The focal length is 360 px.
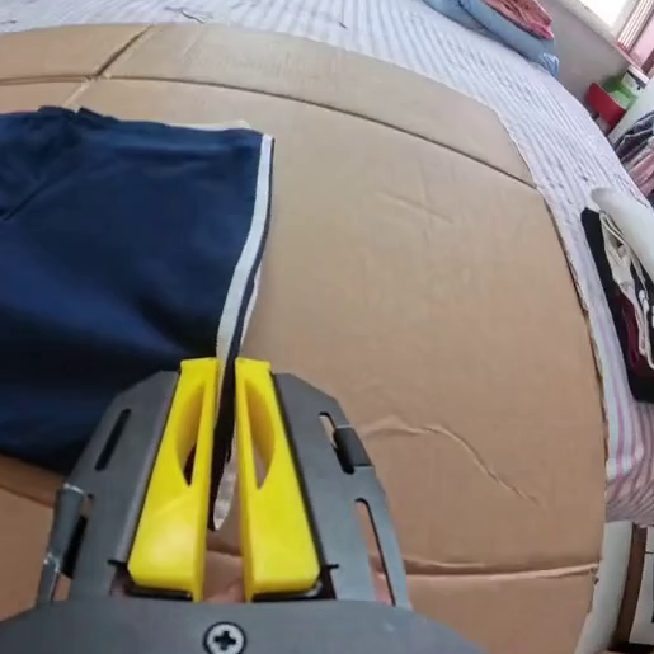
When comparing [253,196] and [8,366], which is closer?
[8,366]

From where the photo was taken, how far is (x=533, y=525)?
0.816 feet

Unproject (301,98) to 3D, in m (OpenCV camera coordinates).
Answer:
(-0.017, -0.292, 0.415)

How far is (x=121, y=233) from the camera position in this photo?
0.231 meters

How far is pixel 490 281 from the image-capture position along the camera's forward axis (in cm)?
35.2

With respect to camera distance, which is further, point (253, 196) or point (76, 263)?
point (253, 196)

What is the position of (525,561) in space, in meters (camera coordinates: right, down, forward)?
(0.172, 0.175, 0.232)

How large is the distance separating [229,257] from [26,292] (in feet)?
0.489

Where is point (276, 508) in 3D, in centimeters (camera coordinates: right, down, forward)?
(-0.9, 3.7, 6.8)

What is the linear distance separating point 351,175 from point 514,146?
41.8 cm

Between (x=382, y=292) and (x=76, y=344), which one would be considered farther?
(x=382, y=292)

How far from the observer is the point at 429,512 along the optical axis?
224 mm

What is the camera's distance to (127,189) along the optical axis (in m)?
0.249

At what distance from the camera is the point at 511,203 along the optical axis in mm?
450

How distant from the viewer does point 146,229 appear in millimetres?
238

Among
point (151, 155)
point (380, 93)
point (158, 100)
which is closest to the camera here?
point (151, 155)

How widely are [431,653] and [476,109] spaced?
2.517 ft

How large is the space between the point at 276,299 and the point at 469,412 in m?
0.172

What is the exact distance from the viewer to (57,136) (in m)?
0.249

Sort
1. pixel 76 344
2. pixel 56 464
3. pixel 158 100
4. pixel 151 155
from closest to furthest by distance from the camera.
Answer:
pixel 56 464
pixel 76 344
pixel 151 155
pixel 158 100

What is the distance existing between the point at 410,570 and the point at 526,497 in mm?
125

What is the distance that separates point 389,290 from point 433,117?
37.3 cm

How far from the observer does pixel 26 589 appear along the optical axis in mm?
114
